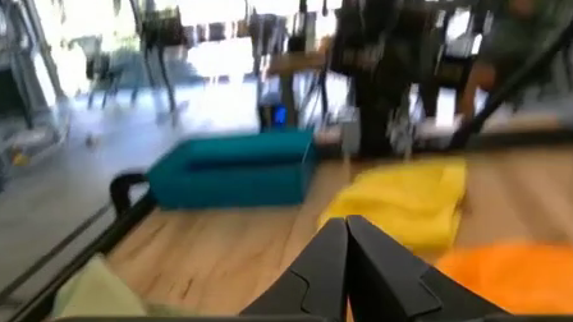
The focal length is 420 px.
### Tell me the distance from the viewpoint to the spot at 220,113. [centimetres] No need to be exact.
439 centimetres

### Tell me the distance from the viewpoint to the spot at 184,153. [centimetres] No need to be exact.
79 centimetres

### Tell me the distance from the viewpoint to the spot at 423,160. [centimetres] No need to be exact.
70 centimetres

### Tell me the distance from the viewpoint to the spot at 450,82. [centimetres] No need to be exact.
57 centimetres

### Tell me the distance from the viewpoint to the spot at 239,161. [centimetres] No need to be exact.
80 centimetres

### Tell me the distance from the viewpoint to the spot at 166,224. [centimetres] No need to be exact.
62 centimetres

